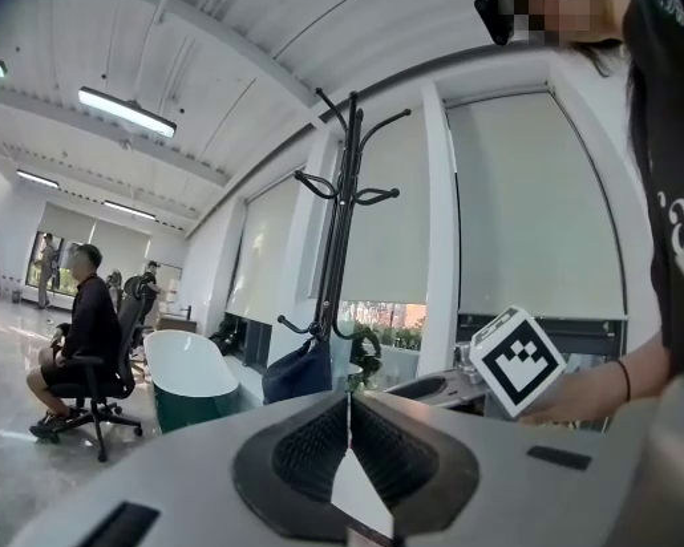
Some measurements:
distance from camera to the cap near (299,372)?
roughly 370 mm

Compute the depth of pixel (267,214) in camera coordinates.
roughly 2324 mm

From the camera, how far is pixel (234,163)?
roughly 2518 mm

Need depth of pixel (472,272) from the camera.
roughly 837 mm

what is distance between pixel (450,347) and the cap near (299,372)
roughly 623 mm

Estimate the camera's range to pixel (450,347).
roughly 702 mm

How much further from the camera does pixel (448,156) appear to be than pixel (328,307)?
roughly 421 mm

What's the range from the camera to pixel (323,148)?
roughly 1575 mm

